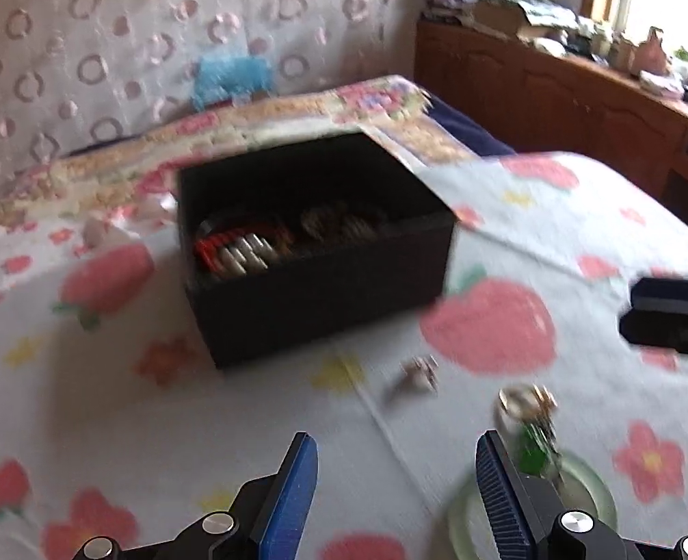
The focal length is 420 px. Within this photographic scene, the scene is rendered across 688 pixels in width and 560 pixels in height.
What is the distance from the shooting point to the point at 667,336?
11.3 centimetres

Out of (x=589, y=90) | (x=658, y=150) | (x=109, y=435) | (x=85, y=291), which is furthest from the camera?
(x=589, y=90)

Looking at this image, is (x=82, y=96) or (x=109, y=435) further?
(x=82, y=96)

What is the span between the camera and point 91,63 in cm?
144.8

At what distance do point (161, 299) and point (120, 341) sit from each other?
36 millimetres

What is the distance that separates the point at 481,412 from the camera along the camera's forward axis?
17.4 cm

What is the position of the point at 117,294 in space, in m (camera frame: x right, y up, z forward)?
(-0.147, -0.005, 0.245)

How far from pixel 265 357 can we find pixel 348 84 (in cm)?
209.6

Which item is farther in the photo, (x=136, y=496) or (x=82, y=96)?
(x=82, y=96)

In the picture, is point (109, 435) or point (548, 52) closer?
point (109, 435)

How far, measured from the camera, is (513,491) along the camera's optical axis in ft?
0.245

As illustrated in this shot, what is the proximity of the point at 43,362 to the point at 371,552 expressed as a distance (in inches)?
8.45

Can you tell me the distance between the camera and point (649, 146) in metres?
1.021

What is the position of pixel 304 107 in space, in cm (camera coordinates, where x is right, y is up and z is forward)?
(-13.5, 54.9, 125.5)

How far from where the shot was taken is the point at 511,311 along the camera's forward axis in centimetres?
22.2

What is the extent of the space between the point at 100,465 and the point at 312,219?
19.8 cm

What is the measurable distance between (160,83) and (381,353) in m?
1.975

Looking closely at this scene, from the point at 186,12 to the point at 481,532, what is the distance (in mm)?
2070

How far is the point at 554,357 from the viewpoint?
0.641 feet

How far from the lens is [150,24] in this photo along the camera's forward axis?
1.476 metres

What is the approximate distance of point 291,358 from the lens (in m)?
0.202

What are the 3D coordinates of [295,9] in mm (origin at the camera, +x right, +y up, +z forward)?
(-268, 1293, 1697)

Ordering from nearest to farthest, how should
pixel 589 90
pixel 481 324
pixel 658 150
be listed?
pixel 481 324 < pixel 658 150 < pixel 589 90
